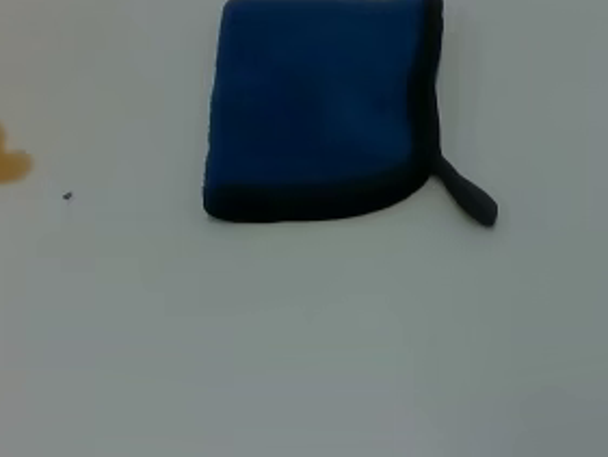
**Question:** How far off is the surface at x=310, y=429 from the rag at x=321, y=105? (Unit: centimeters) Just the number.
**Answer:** 15.9

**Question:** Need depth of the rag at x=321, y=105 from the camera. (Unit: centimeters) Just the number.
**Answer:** 60.6

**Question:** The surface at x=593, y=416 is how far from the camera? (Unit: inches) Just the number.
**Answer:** 20.4

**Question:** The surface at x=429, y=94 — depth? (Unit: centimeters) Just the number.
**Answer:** 60.8

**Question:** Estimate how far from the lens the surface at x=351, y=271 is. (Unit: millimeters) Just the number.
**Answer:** 569

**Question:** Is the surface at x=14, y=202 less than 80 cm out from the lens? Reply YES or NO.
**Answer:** YES

